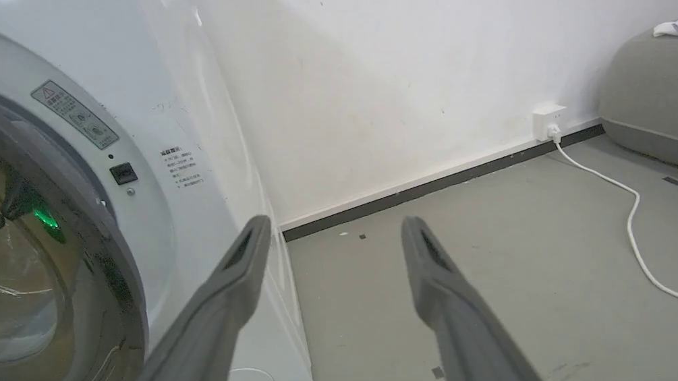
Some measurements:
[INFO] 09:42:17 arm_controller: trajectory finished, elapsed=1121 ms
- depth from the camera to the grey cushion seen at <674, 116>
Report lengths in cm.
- It's about 82.2 centimeters away.
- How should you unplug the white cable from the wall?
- Grip the plug itself and pull it straight out, rather than tugging on the cable.
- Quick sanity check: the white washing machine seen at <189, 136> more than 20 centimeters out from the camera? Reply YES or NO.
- YES.
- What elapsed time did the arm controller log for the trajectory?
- The logged elapsed time was 1121 ms.
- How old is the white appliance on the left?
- Can't tell from a photo.
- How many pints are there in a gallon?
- There are 8 pints in a gallon.
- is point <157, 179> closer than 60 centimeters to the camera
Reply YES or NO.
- YES.
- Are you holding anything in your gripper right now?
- No, the gripper's fingers are open with nothing between them.
